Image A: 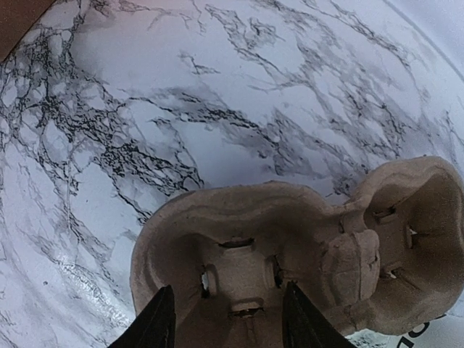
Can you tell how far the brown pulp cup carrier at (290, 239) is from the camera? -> Roughly 13.9 cm.
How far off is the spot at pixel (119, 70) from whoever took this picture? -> Looks like 17.7 cm.
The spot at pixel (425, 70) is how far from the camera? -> Its depth is about 18.6 cm.
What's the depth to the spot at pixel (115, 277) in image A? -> The depth is 15.5 cm.
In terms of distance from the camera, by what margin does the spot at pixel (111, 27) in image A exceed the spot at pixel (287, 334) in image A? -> Estimated 10.0 cm.
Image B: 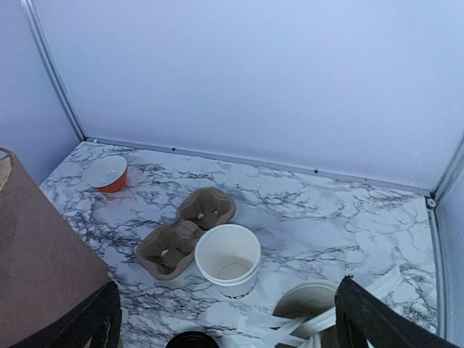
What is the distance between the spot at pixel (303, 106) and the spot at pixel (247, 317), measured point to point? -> 42.7 cm or so.
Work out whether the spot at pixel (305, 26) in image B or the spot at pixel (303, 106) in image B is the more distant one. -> the spot at pixel (303, 106) in image B
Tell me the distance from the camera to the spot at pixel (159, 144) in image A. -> Looks like 16.9 cm.
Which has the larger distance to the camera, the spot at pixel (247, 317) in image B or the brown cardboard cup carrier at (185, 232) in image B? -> The brown cardboard cup carrier at (185, 232) in image B, it's more distant.
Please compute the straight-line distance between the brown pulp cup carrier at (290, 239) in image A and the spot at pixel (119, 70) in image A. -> About 17.6 cm.
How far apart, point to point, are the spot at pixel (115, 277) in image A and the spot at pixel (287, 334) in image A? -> ~12.6 cm
